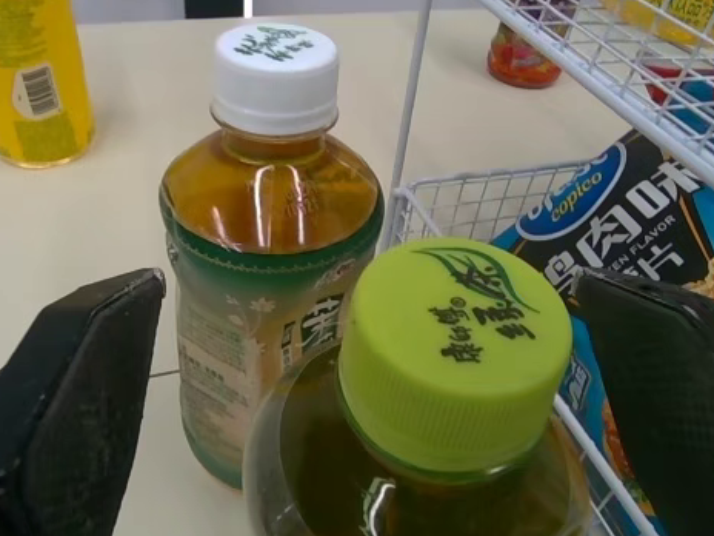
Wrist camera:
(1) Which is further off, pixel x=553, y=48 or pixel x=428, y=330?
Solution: pixel x=553, y=48
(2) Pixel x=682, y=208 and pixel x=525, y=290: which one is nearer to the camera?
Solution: pixel x=525, y=290
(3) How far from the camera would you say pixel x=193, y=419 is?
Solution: approx. 210 millimeters
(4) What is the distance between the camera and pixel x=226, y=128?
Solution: approx. 146 millimeters
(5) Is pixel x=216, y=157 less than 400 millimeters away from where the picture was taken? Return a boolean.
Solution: true
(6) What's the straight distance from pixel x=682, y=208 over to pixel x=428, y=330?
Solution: approx. 162 millimeters
